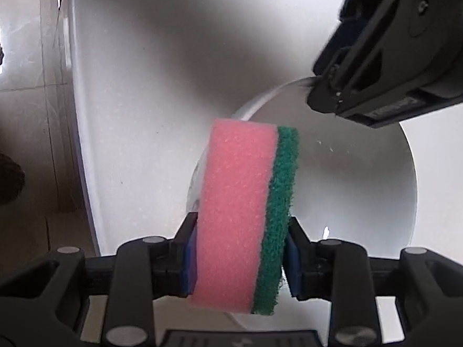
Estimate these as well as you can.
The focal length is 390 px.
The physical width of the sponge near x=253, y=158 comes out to 0.027m.
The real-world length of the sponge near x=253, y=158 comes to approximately 0.061m.
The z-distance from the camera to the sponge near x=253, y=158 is 0.121m.
